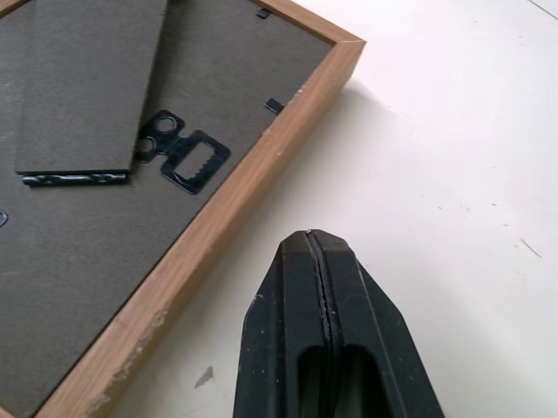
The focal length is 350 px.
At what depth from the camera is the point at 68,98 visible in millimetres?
117

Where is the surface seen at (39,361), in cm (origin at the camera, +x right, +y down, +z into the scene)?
(-5.8, 3.8, 8.3)

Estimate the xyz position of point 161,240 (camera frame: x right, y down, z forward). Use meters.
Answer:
(-0.032, 0.009, 0.098)

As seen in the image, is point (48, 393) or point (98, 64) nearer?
point (48, 393)

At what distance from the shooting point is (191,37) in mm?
139

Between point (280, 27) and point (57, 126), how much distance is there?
95 millimetres

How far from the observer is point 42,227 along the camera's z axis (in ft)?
0.325

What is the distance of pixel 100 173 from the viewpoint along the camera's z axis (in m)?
0.106

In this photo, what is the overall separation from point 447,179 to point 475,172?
0.55 inches

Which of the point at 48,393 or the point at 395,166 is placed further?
the point at 395,166

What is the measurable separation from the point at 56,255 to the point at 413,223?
0.396ft

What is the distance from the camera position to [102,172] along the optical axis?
10.6 cm

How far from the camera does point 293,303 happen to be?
0.064 meters

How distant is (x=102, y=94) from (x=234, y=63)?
5.0 cm

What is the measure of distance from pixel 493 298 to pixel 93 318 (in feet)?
0.422

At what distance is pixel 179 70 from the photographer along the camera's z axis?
130 millimetres

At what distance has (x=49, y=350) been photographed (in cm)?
8.4

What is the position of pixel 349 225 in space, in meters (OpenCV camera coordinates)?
(0.028, 0.006, 0.130)

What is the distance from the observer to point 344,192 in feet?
0.449

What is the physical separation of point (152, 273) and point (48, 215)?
3.7 cm

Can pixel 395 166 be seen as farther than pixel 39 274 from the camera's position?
Yes
